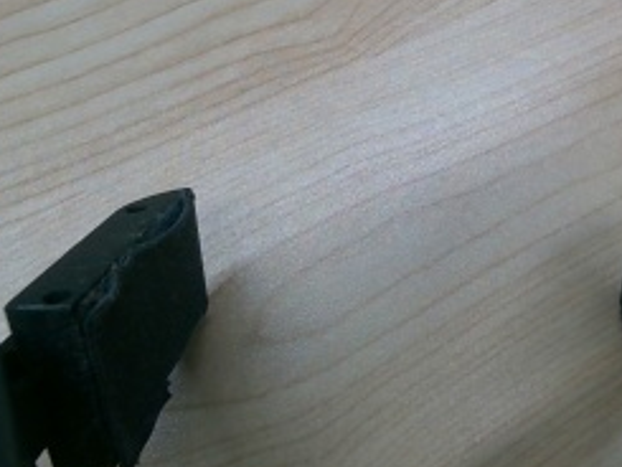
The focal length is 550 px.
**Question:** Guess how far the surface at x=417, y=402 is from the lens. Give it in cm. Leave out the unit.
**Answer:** 9.4

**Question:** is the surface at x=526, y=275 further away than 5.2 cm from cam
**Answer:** Yes.

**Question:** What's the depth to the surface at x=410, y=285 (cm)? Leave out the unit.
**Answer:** 10.2

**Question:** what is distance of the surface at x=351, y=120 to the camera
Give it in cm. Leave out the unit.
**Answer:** 11.9

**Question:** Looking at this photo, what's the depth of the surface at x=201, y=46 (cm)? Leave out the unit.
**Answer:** 13.2

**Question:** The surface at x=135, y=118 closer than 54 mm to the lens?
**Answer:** No.

